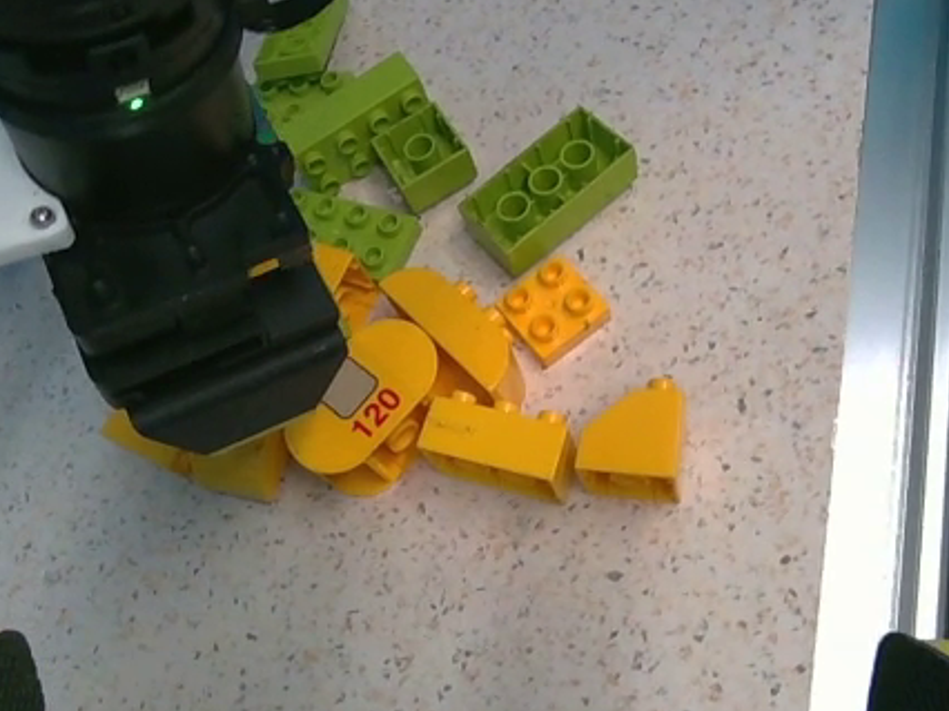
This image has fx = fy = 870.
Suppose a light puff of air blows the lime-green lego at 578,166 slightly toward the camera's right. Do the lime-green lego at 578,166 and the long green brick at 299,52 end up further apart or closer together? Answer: further apart
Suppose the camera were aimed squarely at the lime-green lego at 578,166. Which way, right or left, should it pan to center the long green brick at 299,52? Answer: left
